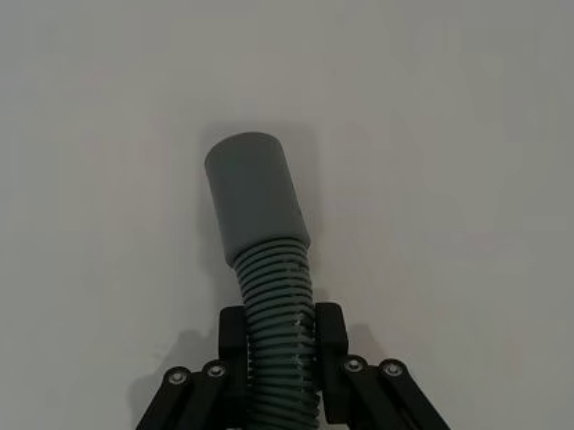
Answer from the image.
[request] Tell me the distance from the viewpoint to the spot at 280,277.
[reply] 16.3 cm, roughly.
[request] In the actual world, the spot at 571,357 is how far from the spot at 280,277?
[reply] Just about 10.5 cm.
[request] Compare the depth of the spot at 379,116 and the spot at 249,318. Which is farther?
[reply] Probably the spot at 379,116.
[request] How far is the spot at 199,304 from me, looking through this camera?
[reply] The depth is 18.6 cm.
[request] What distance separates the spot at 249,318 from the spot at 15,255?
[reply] Best guess: 9.2 cm.
